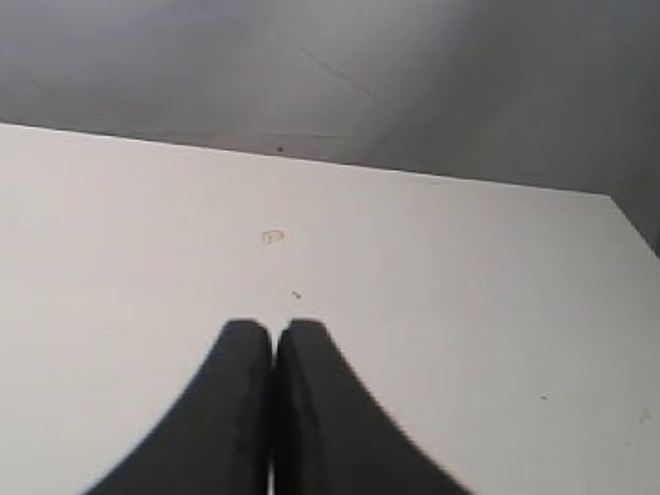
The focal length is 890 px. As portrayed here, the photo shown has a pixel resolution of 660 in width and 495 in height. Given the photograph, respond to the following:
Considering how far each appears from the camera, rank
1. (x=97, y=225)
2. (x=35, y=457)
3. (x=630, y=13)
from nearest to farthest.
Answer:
(x=35, y=457) < (x=97, y=225) < (x=630, y=13)

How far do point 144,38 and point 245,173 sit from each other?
1.114ft

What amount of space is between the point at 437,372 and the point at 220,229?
18.0 centimetres

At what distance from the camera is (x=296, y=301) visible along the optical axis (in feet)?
1.746

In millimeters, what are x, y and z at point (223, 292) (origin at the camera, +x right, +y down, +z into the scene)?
(-62, 27, 526)

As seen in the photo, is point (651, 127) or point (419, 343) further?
point (651, 127)

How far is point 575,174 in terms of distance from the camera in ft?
3.551

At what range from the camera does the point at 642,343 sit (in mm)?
561

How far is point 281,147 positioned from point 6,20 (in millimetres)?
330

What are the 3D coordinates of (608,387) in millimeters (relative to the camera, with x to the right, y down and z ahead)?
(152, 76, 515)

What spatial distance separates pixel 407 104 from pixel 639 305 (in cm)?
46.1

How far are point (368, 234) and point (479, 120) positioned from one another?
1.477ft

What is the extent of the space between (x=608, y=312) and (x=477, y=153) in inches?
19.16

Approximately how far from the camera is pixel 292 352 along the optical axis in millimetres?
106

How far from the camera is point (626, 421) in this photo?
0.492 meters

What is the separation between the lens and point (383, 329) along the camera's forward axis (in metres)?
0.524

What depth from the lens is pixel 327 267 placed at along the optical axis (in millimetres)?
574

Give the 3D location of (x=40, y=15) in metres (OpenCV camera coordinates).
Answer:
(-0.306, -0.246, 0.916)

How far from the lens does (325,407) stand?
0.093 metres

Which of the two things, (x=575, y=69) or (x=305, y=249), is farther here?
(x=575, y=69)

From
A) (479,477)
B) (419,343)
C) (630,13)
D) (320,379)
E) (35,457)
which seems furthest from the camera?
(630,13)

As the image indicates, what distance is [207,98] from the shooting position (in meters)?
0.979
